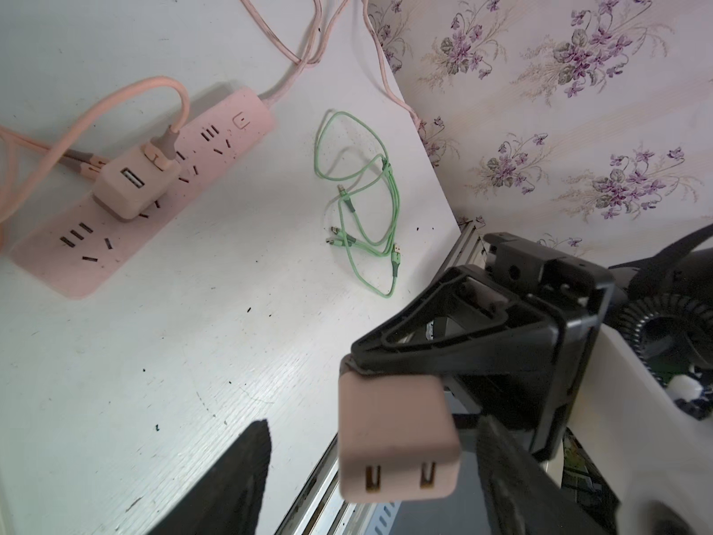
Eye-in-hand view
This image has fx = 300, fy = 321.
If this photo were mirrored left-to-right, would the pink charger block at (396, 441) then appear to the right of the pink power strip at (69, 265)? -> no
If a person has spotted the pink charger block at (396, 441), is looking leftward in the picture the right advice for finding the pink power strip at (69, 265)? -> yes
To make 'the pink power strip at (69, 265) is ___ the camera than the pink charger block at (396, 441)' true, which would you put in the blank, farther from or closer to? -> farther from
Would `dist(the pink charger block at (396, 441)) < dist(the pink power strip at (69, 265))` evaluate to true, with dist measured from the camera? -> yes
